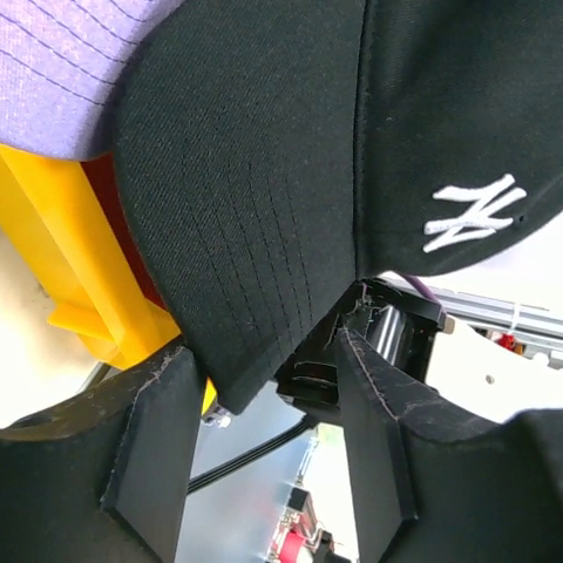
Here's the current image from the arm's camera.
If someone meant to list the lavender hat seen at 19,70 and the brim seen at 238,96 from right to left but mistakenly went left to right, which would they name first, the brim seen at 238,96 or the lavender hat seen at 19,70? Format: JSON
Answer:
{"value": "the lavender hat"}
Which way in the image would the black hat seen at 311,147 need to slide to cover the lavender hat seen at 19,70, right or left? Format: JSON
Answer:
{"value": "left"}
